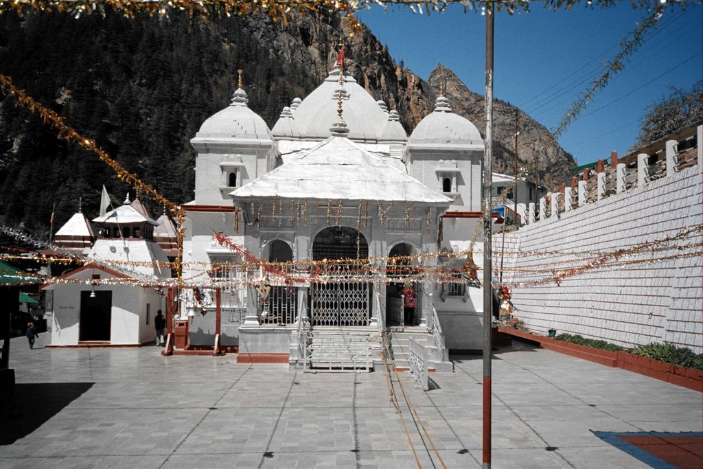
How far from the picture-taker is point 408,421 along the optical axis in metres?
10.6

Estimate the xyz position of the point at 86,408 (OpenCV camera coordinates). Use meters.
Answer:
(-5.15, 3.40, 11.49)

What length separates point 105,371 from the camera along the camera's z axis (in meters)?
16.4

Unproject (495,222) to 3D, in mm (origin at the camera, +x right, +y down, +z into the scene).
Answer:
(6777, -550, 27812)

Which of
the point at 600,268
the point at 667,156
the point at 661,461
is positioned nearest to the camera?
the point at 661,461

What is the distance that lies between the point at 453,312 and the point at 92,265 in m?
13.7

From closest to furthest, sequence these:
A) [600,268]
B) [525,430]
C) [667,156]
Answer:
[525,430]
[667,156]
[600,268]

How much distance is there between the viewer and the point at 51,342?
73.4 ft

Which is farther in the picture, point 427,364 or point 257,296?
point 257,296

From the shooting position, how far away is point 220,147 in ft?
79.5

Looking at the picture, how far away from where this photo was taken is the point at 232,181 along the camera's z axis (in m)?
24.2

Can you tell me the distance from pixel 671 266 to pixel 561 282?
364 inches

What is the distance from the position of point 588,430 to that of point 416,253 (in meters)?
9.73

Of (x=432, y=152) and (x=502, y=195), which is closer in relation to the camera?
(x=502, y=195)

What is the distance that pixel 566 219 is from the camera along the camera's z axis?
86.5 feet

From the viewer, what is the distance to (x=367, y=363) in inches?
643

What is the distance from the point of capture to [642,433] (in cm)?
985

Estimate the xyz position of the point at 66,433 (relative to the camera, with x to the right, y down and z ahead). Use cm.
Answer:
(-467, 327, 968)

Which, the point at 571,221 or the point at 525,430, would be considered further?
the point at 571,221

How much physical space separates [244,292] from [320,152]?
558cm

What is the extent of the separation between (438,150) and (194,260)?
35.0ft

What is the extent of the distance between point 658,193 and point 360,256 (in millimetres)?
10350

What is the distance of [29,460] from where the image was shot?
8.32 meters
